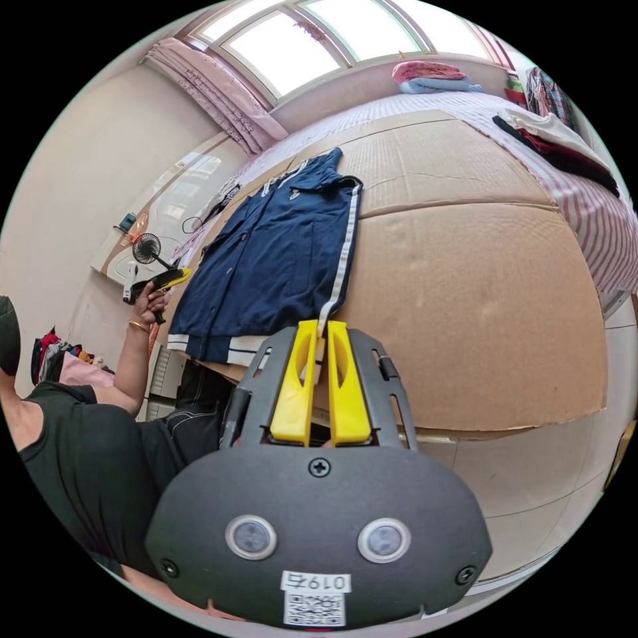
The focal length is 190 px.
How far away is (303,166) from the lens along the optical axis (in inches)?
26.53

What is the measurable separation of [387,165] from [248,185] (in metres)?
1.34

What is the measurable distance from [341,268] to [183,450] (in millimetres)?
522

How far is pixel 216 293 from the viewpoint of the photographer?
524 millimetres

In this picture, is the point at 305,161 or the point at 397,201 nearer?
the point at 397,201

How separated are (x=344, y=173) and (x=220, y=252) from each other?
1.860 ft

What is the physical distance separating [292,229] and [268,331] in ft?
0.90

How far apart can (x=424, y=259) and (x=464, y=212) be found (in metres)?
0.13

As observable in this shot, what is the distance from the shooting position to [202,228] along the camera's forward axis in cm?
140.5

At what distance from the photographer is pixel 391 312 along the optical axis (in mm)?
250

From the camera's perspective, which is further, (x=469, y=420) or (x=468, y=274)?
(x=468, y=274)

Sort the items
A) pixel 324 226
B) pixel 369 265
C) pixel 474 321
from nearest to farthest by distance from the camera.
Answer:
pixel 474 321 → pixel 369 265 → pixel 324 226

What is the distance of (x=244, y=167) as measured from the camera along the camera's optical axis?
80.78 inches

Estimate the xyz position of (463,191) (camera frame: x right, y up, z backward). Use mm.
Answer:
(279, 259, -245)

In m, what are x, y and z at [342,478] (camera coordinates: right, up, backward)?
(0.006, -0.044, -0.042)

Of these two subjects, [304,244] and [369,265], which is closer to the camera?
[369,265]

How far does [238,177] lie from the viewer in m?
1.86

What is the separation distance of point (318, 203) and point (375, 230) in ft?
0.74

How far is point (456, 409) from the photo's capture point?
16.8cm

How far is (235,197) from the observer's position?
4.057 ft

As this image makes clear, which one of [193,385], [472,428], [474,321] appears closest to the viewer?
[472,428]

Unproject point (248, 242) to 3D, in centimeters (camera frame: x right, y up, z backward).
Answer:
(-23.3, 26.2, -54.7)

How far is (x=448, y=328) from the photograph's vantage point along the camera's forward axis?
203 mm
